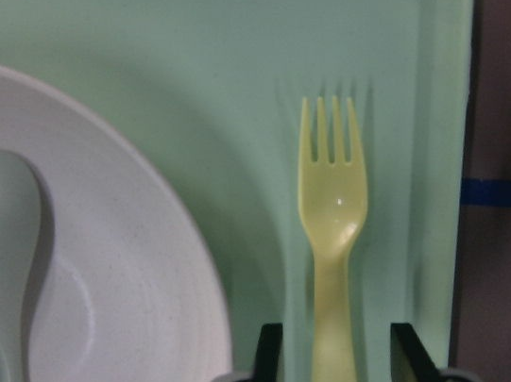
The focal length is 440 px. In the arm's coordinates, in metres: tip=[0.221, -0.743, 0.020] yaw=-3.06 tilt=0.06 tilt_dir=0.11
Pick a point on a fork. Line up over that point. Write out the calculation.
Fork: at (333, 202)
Where the gripper would land: (336, 334)
Error right in the image ≈ 0.000 m
Error up in the image ≈ 0.053 m
Image right, in the arm's axes = (cos(yaw), sin(yaw)) = (cos(-3.06), sin(-3.06)) = (-0.997, -0.082)
Image up, in the arm's axes = (-sin(yaw), cos(yaw)) = (0.082, -0.997)
Move = error right * image right + error up * image up = 0.000 * (-0.997, -0.082) + 0.053 * (0.082, -0.997) = (0.004, -0.053) m
Target = tip + move = (0.221, -0.743) + (0.004, -0.053) = (0.225, -0.796) m
Length of the move = sqrt(0.004^2 + (-0.053)^2) = 0.053 m
Lined up to begin with (within 0.02 m)? 0.053 >= 0.02, so no
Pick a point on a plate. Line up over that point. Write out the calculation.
Plate: at (123, 294)
Where the gripper would land: (336, 334)
Error right in the image ≈ -0.085 m
Error up in the image ≈ 0.017 m
Image right, in the arm's axes = (cos(yaw), sin(yaw)) = (cos(-3.06), sin(-3.06)) = (-0.997, -0.082)
Image up, in the arm's axes = (-sin(yaw), cos(yaw)) = (0.082, -0.997)
Move = error right * image right + error up * image up = -0.085 * (-0.997, -0.082) + 0.017 * (0.082, -0.997) = (0.086, -0.010) m
Target = tip + move = (0.221, -0.743) + (0.086, -0.010) = (0.307, -0.753) m
Length of the move = sqrt(0.086^2 + (-0.010)^2) = 0.087 m
Lined up to begin with (within 0.02 m)? 0.087 >= 0.02, so no
